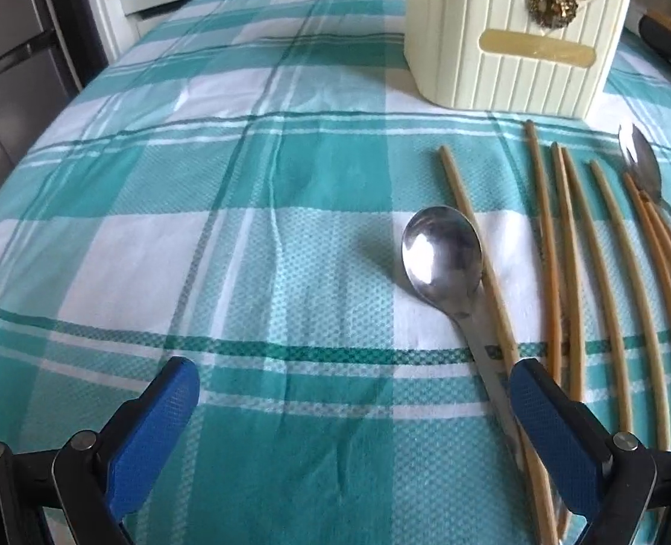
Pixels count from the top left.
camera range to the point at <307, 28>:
36 cm
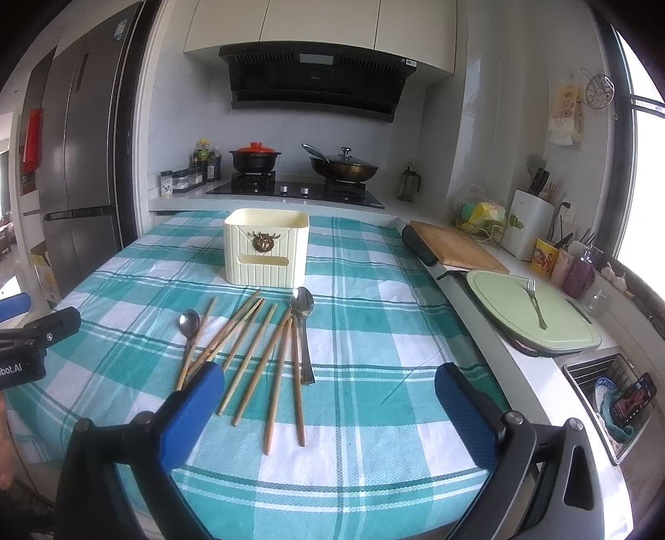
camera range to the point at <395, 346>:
39 cm
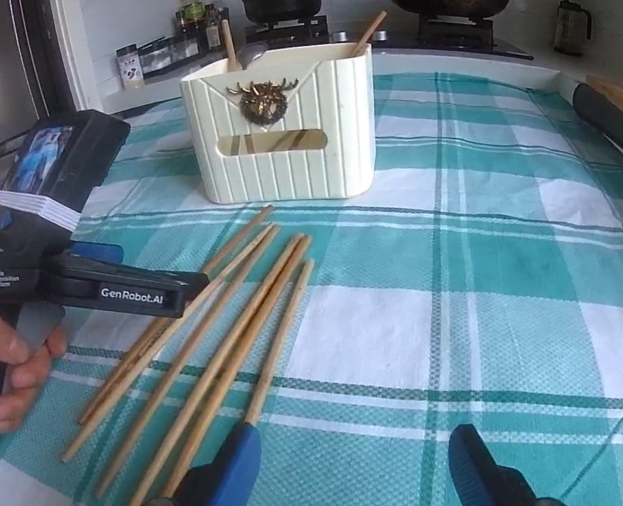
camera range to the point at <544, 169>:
36 cm
